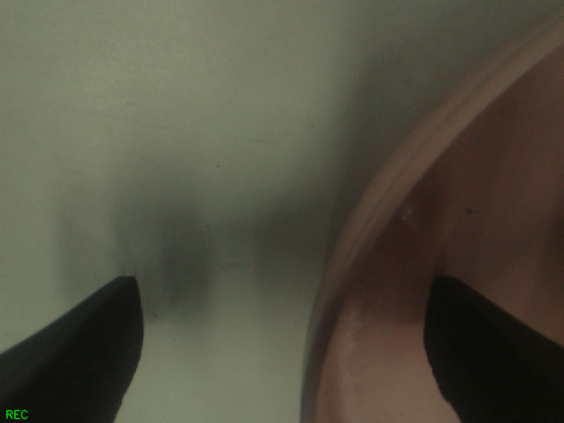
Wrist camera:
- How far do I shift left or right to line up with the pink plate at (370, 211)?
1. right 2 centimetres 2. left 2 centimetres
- 1
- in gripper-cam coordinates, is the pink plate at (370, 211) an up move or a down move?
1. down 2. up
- 2
